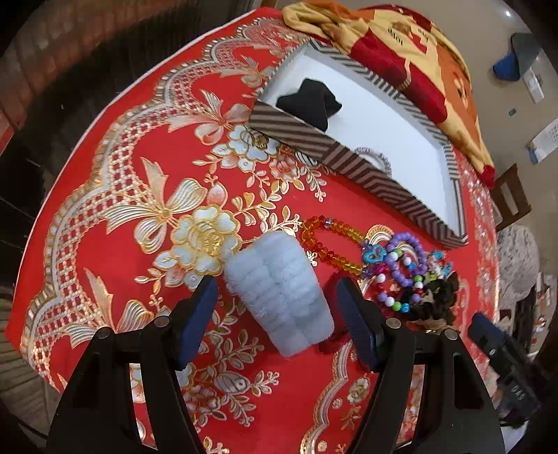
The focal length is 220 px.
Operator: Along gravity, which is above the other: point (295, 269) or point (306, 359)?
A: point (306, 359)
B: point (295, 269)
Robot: B: point (295, 269)
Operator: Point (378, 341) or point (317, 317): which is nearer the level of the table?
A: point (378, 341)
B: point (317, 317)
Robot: B: point (317, 317)
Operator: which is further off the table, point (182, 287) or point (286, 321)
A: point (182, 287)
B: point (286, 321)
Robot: B: point (286, 321)
